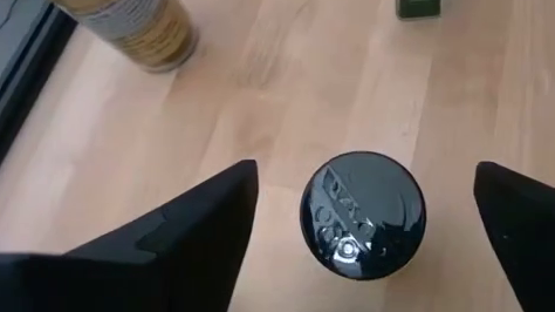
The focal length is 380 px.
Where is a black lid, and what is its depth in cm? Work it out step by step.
Position in the image: (361, 203)
Edge pixels: (363, 151), (363, 279)
Size in the image = 279 - 151 = 128 px
Actual size ≈ 4.3 cm
Depth = focal length · actual size / size in the image = 380 · 4.3 / 128 = 12.8 cm
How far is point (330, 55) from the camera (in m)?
0.280
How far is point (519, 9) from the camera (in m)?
0.271
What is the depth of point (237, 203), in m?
0.088
